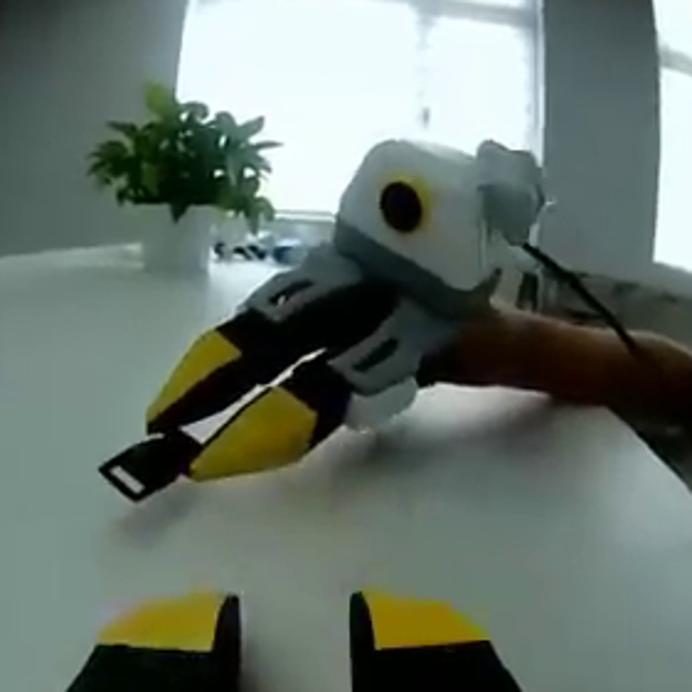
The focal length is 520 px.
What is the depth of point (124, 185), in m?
1.07
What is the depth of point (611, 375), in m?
0.31
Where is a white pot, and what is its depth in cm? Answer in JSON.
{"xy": [173, 240], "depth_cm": 101.0}
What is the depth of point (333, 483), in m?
0.22
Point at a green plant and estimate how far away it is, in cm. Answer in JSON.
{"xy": [185, 158], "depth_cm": 100.5}
